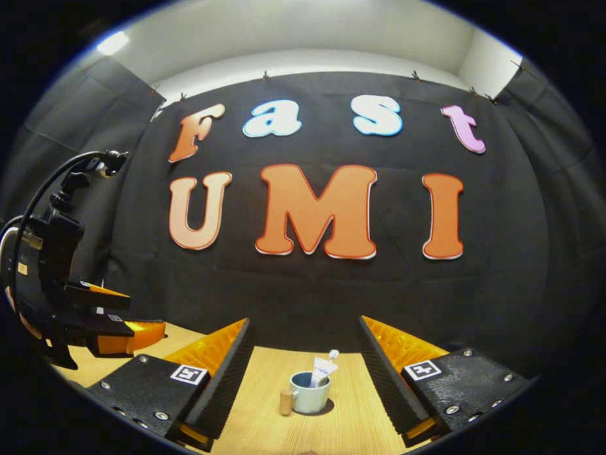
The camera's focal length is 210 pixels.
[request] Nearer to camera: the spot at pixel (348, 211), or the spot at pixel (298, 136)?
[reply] The spot at pixel (348, 211).
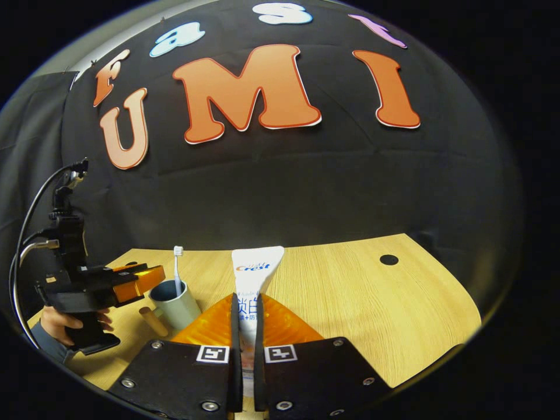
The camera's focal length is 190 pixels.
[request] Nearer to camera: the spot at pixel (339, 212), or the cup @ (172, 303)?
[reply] The cup @ (172, 303).
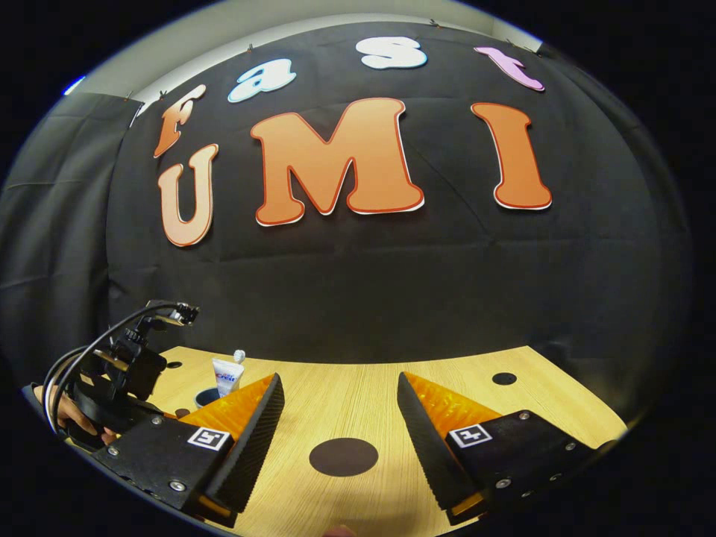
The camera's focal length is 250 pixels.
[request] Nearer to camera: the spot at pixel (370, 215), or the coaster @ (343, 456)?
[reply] The coaster @ (343, 456).
